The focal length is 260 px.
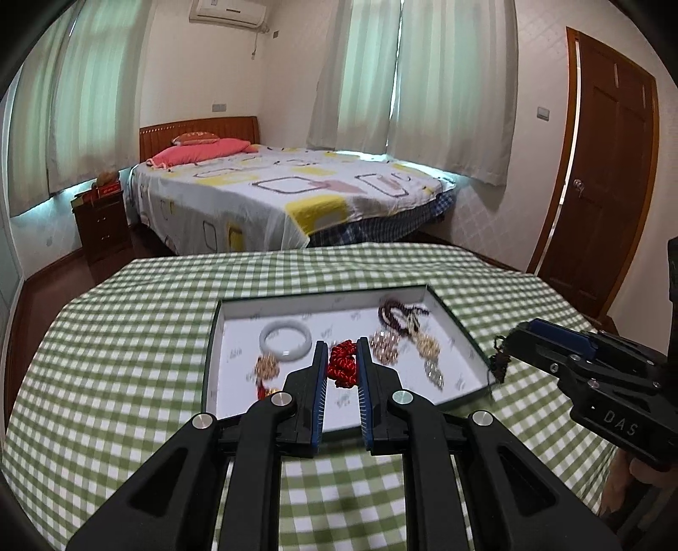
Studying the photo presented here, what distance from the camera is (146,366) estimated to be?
0.26 meters

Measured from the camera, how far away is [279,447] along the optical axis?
0.208 feet

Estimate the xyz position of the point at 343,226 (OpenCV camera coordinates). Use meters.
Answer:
(0.001, -0.174, 0.773)

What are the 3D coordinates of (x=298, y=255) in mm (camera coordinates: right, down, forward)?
(-99, -62, 564)

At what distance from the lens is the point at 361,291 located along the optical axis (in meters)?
0.40

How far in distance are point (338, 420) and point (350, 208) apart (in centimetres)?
64.3

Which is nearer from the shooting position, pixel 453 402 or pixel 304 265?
pixel 453 402

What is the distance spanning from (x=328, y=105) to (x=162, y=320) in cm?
214.5

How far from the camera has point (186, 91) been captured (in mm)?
1633

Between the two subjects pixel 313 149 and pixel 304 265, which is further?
pixel 313 149

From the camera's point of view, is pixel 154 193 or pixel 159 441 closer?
pixel 159 441

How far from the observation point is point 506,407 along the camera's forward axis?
25.8 cm

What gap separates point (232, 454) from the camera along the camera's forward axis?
0.205 feet

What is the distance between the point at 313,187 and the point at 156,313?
0.63m

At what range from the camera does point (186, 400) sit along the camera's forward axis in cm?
23.6

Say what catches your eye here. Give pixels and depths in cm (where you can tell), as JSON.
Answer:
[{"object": "wooden nightstand", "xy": [101, 221]}, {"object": "wooden door", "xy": [610, 178]}, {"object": "red knotted cord ornament", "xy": [341, 365]}, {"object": "dark green tray", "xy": [210, 339], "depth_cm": 27.8}, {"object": "bed", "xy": [271, 190], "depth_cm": 73.8}, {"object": "pale jade bangle", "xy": [284, 341]}]

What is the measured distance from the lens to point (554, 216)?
1272 millimetres

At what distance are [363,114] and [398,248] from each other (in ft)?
5.26
